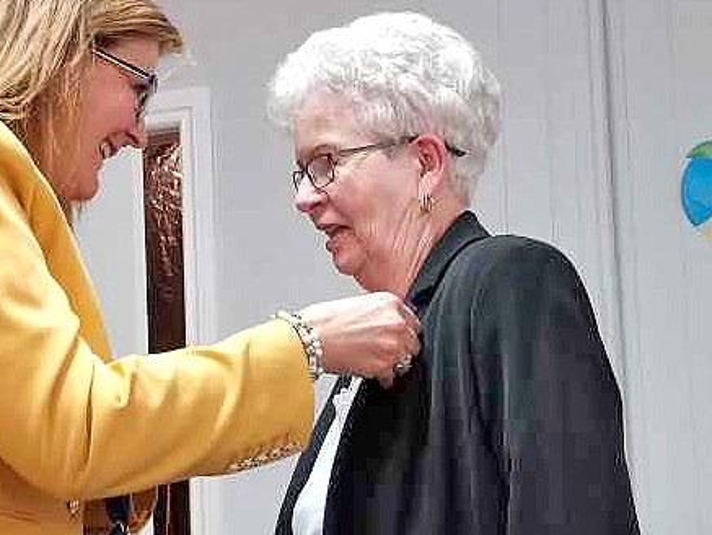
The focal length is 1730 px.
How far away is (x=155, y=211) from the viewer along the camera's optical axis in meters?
1.76

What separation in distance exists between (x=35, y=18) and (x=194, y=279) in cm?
43

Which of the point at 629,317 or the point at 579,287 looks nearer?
the point at 579,287

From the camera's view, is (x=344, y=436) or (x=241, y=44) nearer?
(x=344, y=436)

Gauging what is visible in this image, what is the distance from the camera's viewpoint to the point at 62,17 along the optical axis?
1422mm

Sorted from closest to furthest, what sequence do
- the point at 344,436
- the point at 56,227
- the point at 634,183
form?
the point at 56,227 → the point at 344,436 → the point at 634,183

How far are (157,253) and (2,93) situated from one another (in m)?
0.41

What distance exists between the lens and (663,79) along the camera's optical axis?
2.12m

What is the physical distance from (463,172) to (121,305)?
1.20 feet

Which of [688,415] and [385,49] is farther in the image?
[688,415]

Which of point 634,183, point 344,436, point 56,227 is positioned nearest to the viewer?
point 56,227

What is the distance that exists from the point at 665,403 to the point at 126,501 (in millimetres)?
813

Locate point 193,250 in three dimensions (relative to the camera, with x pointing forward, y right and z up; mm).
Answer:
(1759, -166, 17)

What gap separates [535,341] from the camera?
1.44 metres

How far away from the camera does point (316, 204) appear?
5.61 ft

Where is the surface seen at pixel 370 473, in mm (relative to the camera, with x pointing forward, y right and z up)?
(1518, 13, -181)

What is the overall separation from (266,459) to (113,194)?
1.69 feet

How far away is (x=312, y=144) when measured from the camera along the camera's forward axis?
1691mm

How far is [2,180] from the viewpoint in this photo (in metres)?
1.24

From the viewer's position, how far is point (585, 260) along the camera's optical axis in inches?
77.1

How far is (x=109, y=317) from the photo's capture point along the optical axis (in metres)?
1.71

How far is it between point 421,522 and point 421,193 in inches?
13.6

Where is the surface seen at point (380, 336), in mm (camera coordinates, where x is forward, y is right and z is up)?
(1416, 20, -57)
